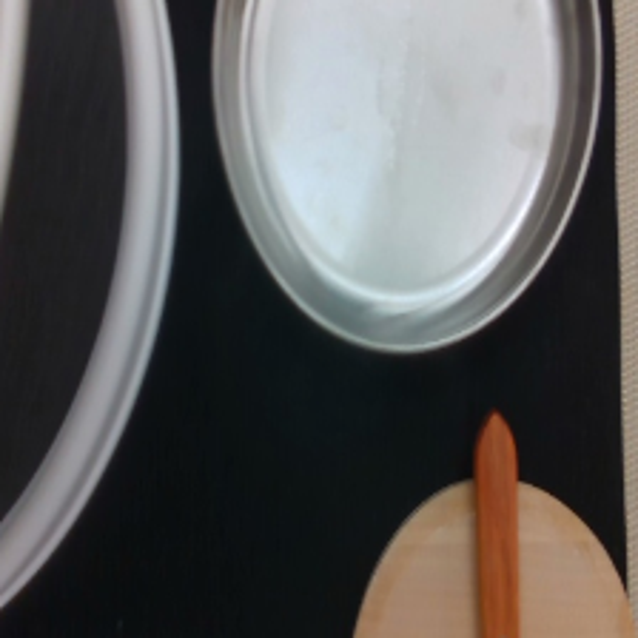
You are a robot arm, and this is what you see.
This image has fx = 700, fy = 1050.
[INFO] viewer distance to pixel (x=334, y=140) (millimetres): 314
[INFO] measured depth of pixel (x=98, y=334) (millimetres): 303
[INFO] pixel (x=334, y=140) to pixel (x=454, y=172) straight line (millimetres): 54
[INFO] pixel (x=206, y=499) depth (millimetres): 309
[INFO] camera-to-pixel (x=158, y=505) distance (millimetres): 309
[INFO] depth reading for pixel (x=454, y=172) (millimetres): 314
[INFO] Distance (pixel (x=158, y=505), pixel (x=206, y=499)) (millimetres): 21
